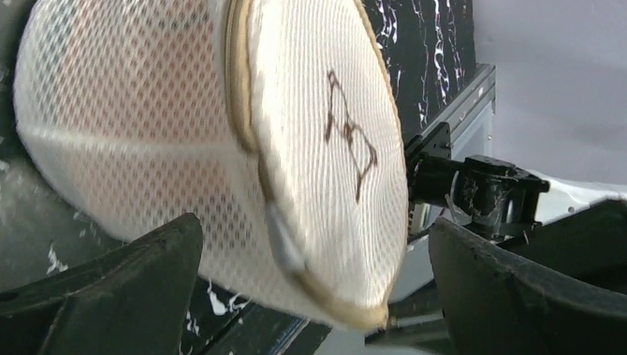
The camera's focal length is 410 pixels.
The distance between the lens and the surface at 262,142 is 0.129 m.
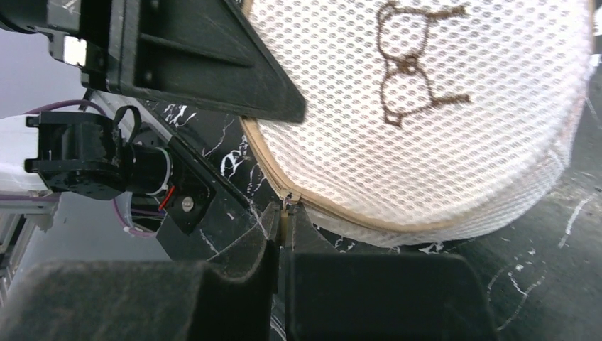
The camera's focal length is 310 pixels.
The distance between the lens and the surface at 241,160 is 0.358 m.
